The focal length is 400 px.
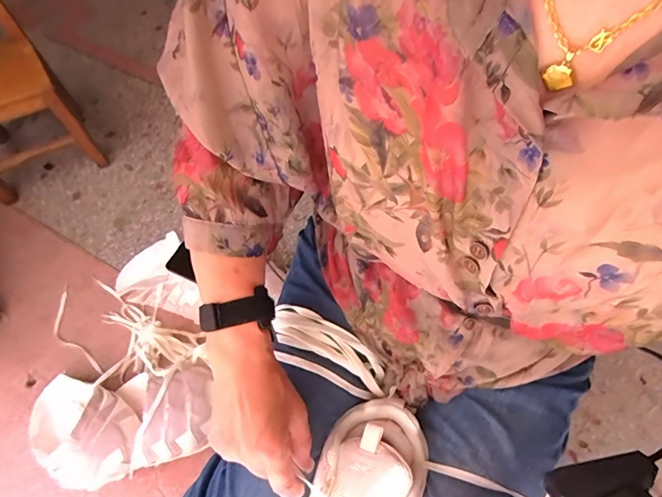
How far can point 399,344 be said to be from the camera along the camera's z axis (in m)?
0.370

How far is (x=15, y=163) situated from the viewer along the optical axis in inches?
42.52

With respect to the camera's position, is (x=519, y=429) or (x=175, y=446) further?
(x=175, y=446)

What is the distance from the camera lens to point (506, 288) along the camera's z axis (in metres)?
0.230

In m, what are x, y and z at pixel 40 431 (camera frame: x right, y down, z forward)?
(-0.549, 0.347, 0.782)

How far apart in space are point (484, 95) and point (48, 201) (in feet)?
4.247

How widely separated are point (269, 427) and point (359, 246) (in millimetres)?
157

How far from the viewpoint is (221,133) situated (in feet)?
0.941

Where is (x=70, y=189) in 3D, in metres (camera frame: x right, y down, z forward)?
(-0.738, -0.166, 1.168)

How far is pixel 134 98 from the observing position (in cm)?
134.1

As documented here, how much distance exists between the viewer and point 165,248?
0.988 m

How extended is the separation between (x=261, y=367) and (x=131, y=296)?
717 mm

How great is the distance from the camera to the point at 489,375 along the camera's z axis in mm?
362

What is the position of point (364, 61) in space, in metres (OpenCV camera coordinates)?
(0.016, -0.091, 0.195)

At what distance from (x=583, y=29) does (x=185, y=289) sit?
2.753 ft

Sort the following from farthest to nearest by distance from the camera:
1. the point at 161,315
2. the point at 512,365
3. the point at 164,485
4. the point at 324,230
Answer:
the point at 161,315
the point at 164,485
the point at 324,230
the point at 512,365

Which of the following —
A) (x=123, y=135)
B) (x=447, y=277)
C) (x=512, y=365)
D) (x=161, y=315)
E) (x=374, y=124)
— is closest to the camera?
(x=374, y=124)

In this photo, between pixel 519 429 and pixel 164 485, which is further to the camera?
pixel 164 485

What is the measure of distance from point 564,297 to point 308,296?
11.00 inches

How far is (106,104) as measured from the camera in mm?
1344

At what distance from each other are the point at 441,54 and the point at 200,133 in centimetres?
17.6

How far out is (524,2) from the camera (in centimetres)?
15.2

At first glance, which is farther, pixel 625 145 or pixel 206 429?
pixel 206 429
